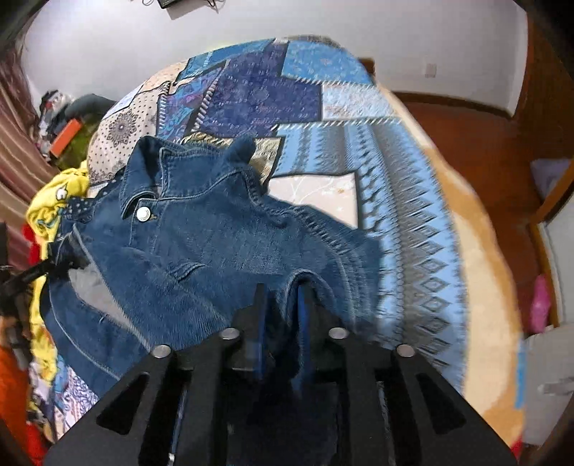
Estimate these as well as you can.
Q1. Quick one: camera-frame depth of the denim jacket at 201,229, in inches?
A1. Roughly 7.6 in.

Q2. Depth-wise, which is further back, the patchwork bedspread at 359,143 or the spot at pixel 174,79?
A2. Probably the spot at pixel 174,79.

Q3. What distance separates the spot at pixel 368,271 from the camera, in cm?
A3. 14.8 cm or so.

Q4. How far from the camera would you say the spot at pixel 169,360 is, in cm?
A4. Maybe 6.1 cm.

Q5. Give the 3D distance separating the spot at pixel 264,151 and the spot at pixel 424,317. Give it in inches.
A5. I get 10.5 in.

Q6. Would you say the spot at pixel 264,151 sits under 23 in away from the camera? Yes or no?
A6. Yes

